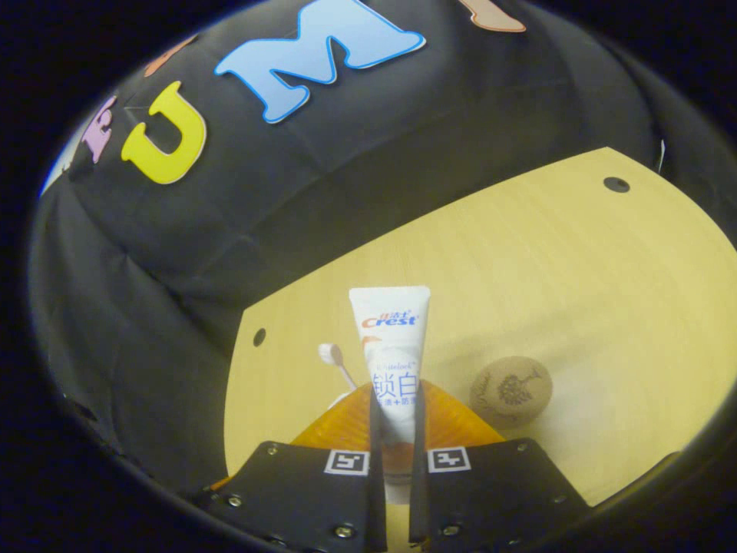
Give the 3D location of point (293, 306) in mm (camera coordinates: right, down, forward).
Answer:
(-193, 86, 606)

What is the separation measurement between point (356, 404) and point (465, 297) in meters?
0.276

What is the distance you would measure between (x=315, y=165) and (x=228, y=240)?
12.82 inches

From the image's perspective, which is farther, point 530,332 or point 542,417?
point 530,332

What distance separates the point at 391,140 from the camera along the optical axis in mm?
412

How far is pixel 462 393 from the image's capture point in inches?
9.75

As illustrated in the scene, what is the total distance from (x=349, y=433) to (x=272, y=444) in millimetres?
34

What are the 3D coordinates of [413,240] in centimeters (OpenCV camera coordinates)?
(9.3, -8.5, 50.1)

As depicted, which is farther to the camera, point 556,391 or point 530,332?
point 530,332

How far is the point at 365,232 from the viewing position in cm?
58.1

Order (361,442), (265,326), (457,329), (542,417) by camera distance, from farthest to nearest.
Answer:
1. (265,326)
2. (457,329)
3. (542,417)
4. (361,442)

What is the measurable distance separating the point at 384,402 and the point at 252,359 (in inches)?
22.52

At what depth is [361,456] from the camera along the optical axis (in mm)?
62

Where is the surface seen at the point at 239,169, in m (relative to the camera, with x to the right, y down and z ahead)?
(-0.290, -0.265, 0.441)

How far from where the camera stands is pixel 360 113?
14.48 inches

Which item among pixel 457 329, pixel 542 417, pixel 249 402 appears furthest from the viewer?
pixel 249 402

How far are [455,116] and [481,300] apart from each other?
0.399m

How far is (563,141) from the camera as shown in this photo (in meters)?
0.362

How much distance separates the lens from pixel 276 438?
1.151ft

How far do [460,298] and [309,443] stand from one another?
12.40 inches

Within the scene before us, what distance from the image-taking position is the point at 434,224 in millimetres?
497

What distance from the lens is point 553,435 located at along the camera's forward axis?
14.9cm

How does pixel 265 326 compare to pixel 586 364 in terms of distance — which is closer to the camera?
pixel 586 364
